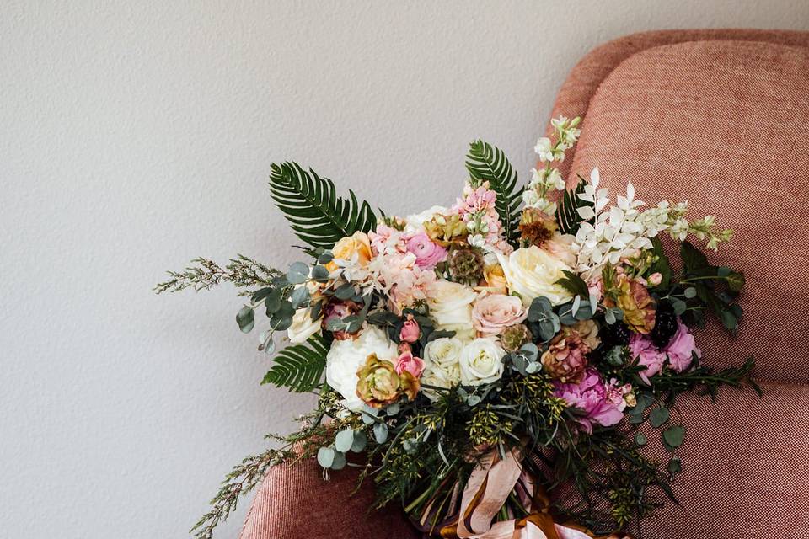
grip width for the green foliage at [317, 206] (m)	0.07
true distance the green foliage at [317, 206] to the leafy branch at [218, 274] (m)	0.14
